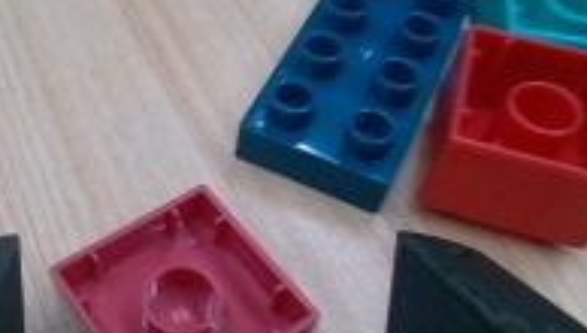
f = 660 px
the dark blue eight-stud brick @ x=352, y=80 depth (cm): 14.6
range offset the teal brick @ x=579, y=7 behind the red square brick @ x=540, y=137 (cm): 2.9
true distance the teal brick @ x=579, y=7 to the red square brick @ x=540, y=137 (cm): 4.3
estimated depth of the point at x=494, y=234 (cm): 13.9
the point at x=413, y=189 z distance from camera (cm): 14.3
